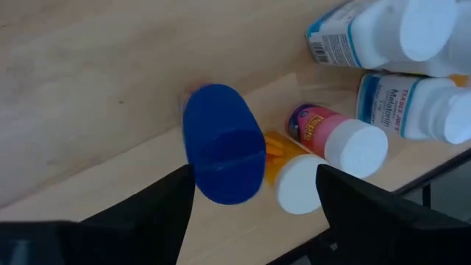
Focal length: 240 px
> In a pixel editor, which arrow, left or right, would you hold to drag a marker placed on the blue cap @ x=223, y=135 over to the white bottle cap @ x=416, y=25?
Right.
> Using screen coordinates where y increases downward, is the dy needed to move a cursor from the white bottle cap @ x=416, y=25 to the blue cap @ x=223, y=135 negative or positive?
Positive.
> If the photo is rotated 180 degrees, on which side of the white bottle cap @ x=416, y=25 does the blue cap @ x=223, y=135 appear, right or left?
Right.
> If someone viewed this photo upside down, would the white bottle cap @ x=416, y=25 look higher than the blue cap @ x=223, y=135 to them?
No.
